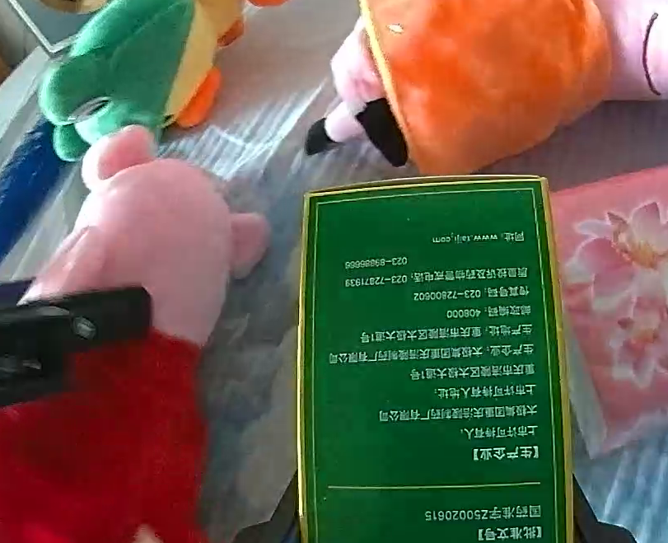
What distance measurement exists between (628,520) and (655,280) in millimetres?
87

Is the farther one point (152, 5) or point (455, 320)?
point (152, 5)

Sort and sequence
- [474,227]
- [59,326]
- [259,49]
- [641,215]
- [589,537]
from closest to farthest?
[589,537], [474,227], [59,326], [641,215], [259,49]

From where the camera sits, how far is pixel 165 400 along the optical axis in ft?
0.547

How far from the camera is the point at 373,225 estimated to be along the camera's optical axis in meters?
0.105

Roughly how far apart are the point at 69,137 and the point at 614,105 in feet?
1.121

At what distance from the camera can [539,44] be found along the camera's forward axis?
0.579 feet

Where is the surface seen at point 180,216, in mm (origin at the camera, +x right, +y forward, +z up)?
(-58, 185, 22)

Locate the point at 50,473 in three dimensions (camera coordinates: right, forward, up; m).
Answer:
(-0.094, 0.135, -0.058)

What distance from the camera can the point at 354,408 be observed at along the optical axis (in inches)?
3.69

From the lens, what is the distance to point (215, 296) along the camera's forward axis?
0.636 ft

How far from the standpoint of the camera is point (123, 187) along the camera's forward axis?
0.598ft

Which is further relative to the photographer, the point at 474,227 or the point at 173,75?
the point at 173,75

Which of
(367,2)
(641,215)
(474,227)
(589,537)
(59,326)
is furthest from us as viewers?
(367,2)

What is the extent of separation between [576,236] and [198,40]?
9.68 inches

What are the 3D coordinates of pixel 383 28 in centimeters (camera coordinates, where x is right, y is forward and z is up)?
(1.5, 18.0, 9.5)

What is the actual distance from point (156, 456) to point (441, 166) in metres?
0.156

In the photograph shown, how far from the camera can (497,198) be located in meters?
0.099

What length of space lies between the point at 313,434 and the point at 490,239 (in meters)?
0.052

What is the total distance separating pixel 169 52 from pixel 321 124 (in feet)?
0.328

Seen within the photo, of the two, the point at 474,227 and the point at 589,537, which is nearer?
the point at 589,537

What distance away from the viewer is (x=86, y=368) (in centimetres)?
14.8

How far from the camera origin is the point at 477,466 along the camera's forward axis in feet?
0.275
